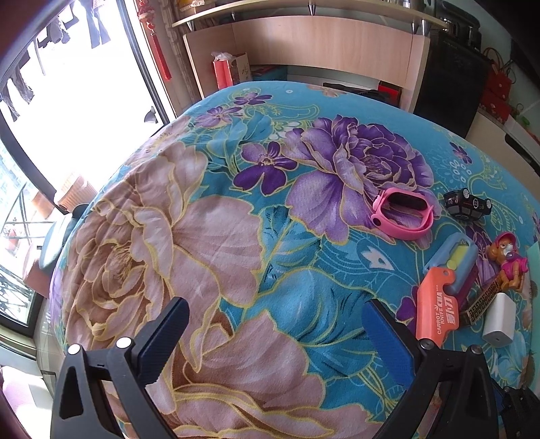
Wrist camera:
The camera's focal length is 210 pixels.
What depth would a depth sensor at the camera report for pixel <226, 151>?
A: 43 centimeters
B: 22 centimeters
B
how much behind pixel <237, 404> is pixel <233, 95>
A: 33 centimeters
B: 22 centimeters
C: 14 centimeters
B
Tell me the distance between the camera and pixel <191, 337>.
A: 14 centimeters
B: 21 centimeters
A
